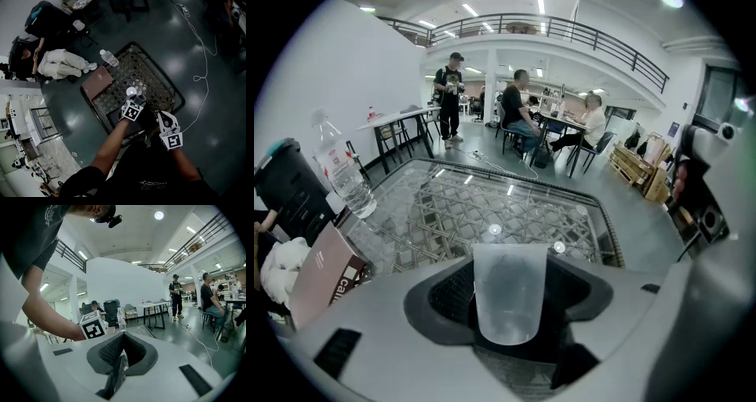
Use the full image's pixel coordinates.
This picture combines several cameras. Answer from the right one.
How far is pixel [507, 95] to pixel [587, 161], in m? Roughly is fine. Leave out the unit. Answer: 2.1
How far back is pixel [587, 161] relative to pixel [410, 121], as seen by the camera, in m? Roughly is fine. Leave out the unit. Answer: 0.6
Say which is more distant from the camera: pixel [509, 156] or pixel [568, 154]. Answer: pixel [568, 154]
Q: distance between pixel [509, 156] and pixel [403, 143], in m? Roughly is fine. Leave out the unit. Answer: 2.2
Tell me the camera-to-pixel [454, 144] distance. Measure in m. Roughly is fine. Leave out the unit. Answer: 2.1
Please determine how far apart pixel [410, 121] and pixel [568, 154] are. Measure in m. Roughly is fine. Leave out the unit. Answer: 3.4
